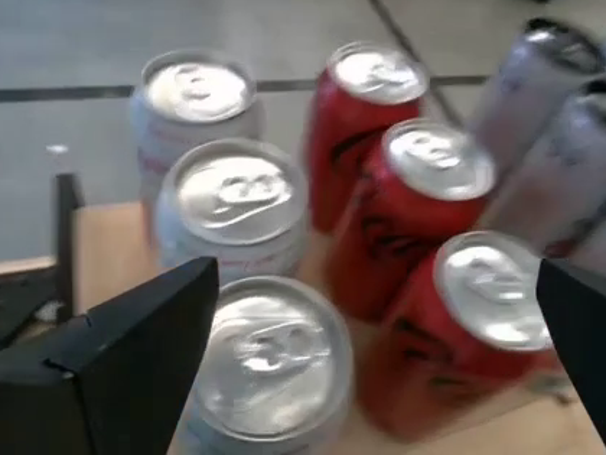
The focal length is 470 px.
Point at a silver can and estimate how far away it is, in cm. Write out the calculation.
Location: (233, 200)
Edge pixels: (156, 210), (306, 210)
Apparent size = 306 - 156 = 150 px
Physical size ~ 5.9 cm
Distance = focal length * physical size / apparent size = 470 * 5.9 / 150 = 18.5 cm
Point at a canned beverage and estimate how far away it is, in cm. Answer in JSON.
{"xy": [426, 182], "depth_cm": 21.3}
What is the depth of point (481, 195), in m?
0.218
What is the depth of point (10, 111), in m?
1.622
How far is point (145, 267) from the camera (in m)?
0.290
